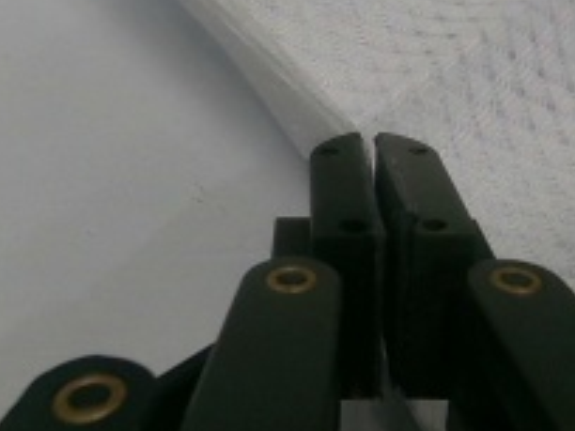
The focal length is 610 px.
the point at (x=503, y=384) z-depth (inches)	2.5
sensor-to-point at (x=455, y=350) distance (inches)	3.2
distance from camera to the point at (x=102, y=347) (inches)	4.9
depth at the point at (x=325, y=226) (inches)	3.3
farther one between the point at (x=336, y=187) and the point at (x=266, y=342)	point at (x=336, y=187)
